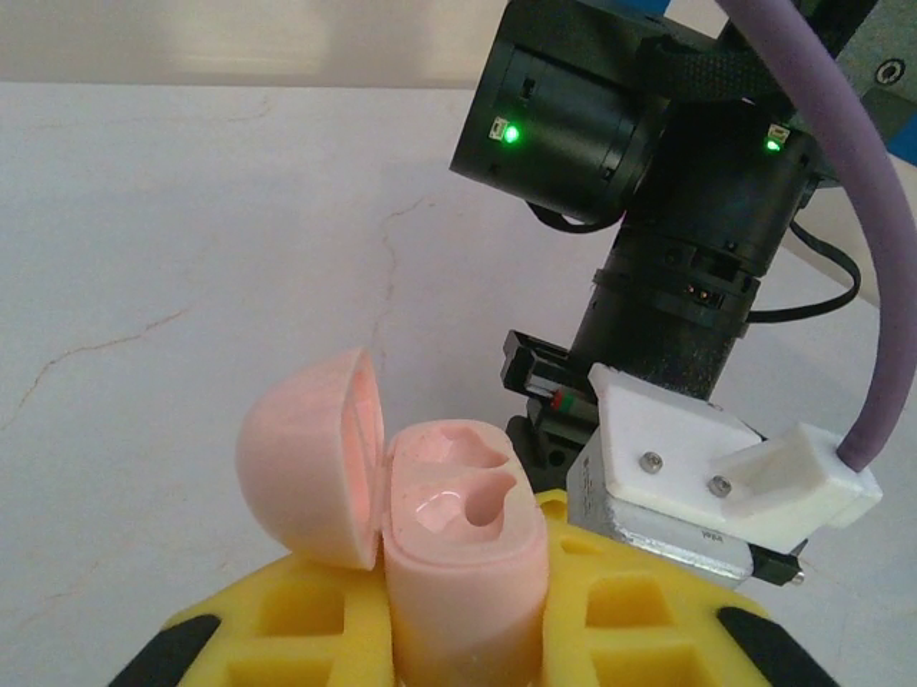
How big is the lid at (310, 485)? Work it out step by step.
Actual size ≈ 2.4 cm
Edge pixels: (310, 367), (310, 557)
Size in the image = 557 − 367 = 190 px
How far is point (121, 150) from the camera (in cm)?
39.2
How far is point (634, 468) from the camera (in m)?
0.146
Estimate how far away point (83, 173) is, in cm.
36.1
